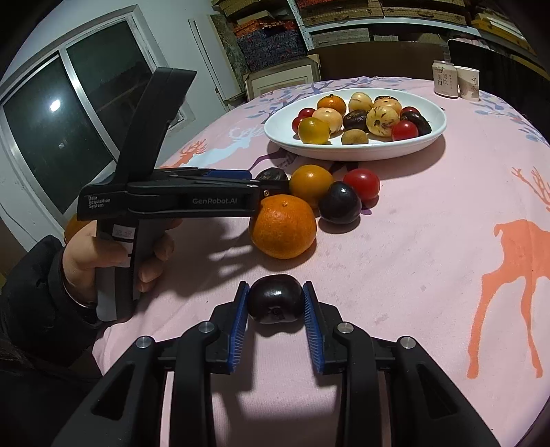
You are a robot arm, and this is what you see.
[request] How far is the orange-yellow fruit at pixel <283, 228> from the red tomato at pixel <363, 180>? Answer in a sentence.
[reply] The Euclidean distance from the orange-yellow fruit at pixel <283, 228> to the red tomato at pixel <363, 180> measures 7.8 centimetres.
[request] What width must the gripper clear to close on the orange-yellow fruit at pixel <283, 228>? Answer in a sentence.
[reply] Side to side, the width of the orange-yellow fruit at pixel <283, 228> is about 4.1 centimetres.
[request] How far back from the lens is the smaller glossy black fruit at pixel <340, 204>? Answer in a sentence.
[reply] The camera sees the smaller glossy black fruit at pixel <340, 204> at a depth of 14.4 centimetres.
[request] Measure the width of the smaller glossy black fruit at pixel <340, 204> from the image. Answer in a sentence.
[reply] Edge to edge, the smaller glossy black fruit at pixel <340, 204> spans 2.8 centimetres.
